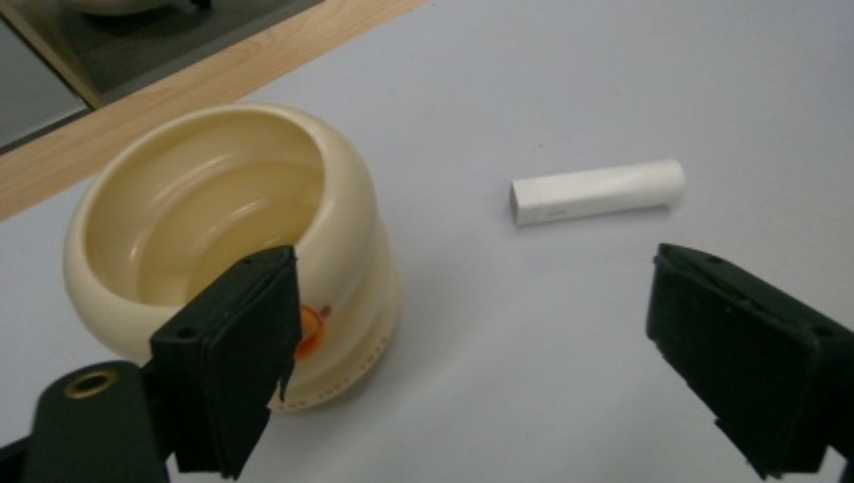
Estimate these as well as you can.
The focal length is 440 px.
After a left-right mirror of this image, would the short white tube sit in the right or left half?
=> left
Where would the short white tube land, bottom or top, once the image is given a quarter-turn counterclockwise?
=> top
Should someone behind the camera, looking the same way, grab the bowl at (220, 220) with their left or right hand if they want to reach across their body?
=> right
